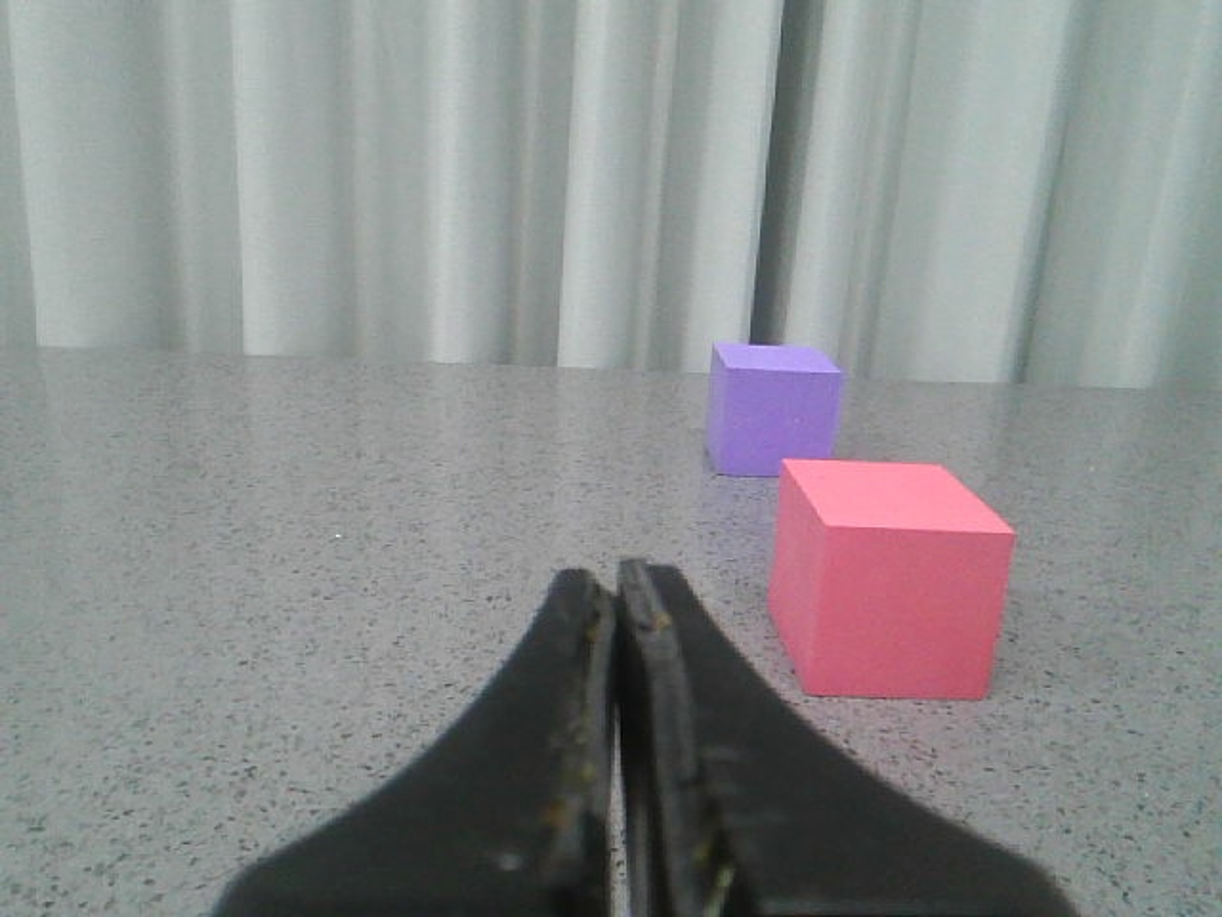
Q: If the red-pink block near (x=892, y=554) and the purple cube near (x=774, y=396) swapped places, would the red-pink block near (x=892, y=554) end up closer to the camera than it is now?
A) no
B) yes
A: A) no
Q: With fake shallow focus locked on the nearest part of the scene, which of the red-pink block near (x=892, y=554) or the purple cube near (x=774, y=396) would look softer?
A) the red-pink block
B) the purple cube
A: B) the purple cube
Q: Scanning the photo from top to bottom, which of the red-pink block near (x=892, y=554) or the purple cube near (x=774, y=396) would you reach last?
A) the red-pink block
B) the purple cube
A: A) the red-pink block
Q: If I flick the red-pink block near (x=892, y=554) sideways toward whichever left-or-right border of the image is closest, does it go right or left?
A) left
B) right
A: B) right
